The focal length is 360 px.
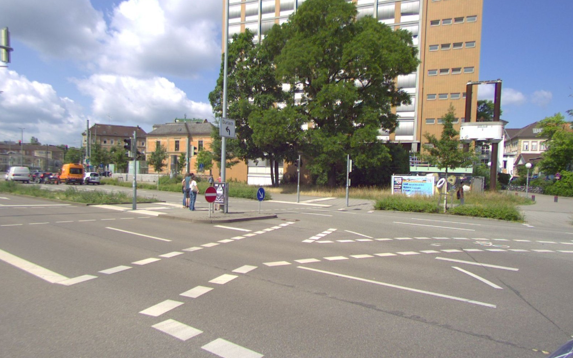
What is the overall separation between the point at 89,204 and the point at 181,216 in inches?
288

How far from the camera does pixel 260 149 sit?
41.9 m

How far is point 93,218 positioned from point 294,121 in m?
23.7

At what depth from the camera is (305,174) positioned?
49702 mm

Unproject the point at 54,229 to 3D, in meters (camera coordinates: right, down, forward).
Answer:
(-6.00, 1.25, 8.83)

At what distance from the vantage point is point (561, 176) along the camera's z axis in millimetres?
50125

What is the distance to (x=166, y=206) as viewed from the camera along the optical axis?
17469 millimetres

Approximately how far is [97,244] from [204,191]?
18.4 ft

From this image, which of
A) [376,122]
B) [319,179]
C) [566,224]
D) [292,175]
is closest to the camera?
[566,224]

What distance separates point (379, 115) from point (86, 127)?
170 feet

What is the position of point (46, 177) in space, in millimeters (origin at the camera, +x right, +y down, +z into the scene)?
(-29738, -232, 42366)

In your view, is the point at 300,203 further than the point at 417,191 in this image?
No

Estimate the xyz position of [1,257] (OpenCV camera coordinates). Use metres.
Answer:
(-4.80, 1.26, 5.67)

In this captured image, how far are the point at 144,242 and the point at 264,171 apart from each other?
4471 centimetres

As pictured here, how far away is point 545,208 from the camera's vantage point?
79.9 ft

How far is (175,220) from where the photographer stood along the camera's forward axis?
12.2m

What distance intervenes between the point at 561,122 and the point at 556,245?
166 feet

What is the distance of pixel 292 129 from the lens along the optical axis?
32925 millimetres

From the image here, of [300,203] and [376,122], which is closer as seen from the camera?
[300,203]

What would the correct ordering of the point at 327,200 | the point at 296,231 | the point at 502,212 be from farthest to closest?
the point at 327,200 → the point at 502,212 → the point at 296,231

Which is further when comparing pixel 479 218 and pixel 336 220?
pixel 479 218

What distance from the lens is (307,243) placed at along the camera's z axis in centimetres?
873

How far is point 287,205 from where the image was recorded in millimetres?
22304
